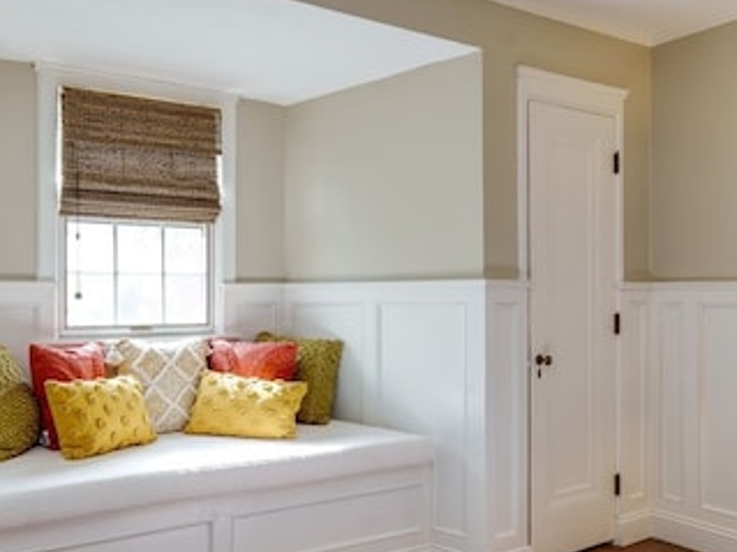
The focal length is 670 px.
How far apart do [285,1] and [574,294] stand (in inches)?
73.6

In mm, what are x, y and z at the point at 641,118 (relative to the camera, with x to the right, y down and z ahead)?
(1295, -775, 3681)

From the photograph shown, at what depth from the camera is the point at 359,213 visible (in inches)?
131

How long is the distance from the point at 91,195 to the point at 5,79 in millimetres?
625

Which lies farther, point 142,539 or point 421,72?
point 421,72

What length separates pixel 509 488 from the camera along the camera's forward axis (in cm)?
296

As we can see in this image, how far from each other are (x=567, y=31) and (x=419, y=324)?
4.91ft

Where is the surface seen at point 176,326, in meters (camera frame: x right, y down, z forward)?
(-0.98, 0.26, 3.31)

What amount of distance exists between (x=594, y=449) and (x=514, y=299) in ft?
3.08

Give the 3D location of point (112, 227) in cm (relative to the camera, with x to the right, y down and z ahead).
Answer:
(-125, -24, 311)

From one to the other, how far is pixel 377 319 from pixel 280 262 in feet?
2.53

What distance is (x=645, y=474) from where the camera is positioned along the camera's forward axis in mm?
3659

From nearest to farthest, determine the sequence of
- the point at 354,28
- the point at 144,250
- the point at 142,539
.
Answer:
the point at 142,539
the point at 354,28
the point at 144,250

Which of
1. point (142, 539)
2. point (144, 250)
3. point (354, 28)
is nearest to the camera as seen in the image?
point (142, 539)

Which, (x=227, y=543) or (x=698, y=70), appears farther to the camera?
(x=698, y=70)

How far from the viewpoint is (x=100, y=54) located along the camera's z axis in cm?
273

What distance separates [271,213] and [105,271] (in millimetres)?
980

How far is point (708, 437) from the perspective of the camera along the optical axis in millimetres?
3521

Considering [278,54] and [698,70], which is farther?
[698,70]

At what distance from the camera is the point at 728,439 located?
11.3 ft

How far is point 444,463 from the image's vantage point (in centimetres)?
297

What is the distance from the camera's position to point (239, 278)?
11.5ft

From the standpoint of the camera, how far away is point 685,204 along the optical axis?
11.9 ft
